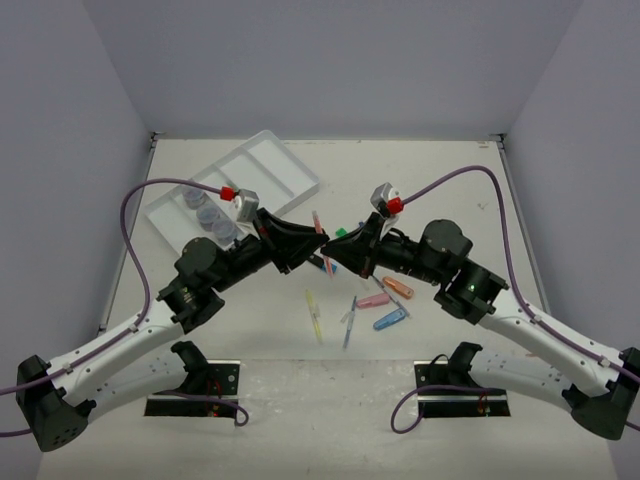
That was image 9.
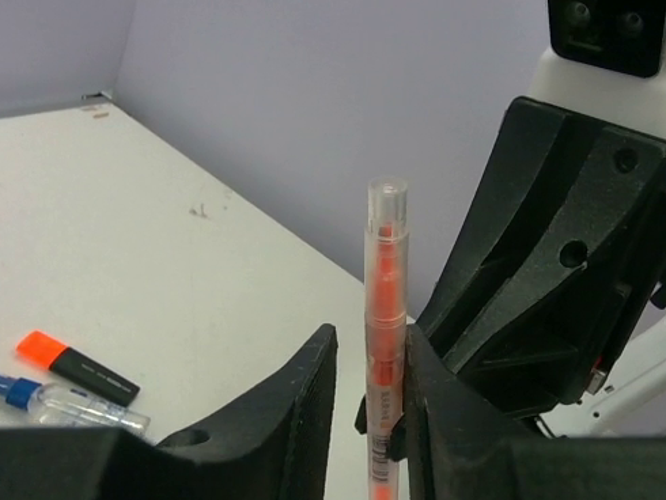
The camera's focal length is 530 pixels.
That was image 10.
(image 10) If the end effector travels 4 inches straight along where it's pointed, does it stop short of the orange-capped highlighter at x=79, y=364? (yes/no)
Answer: yes
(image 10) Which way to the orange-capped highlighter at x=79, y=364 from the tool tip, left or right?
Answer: left
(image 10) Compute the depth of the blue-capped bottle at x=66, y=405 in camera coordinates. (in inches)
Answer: 16.5 inches
